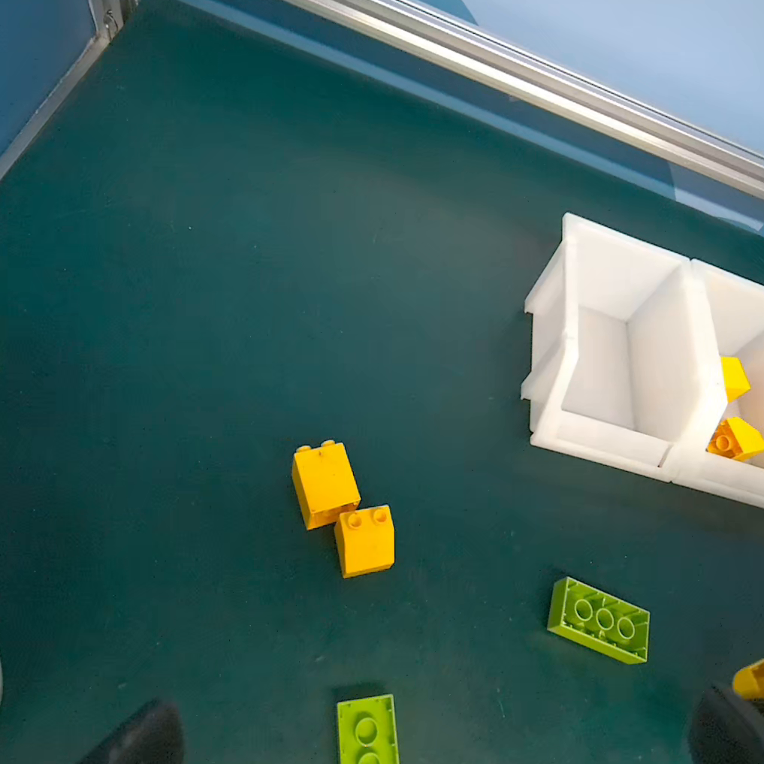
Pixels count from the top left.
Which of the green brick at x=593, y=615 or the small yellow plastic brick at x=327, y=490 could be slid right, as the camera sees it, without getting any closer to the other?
the green brick
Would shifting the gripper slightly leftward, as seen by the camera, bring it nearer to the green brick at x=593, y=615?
no
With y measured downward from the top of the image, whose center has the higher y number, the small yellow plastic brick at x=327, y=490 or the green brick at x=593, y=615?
the green brick
